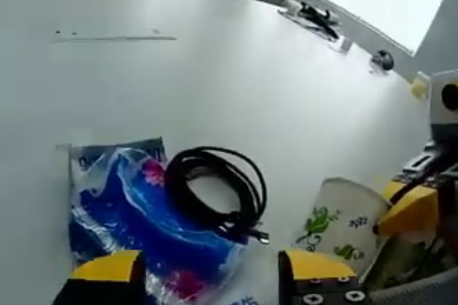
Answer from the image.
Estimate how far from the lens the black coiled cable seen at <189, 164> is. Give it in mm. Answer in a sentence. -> It's 308 mm away.
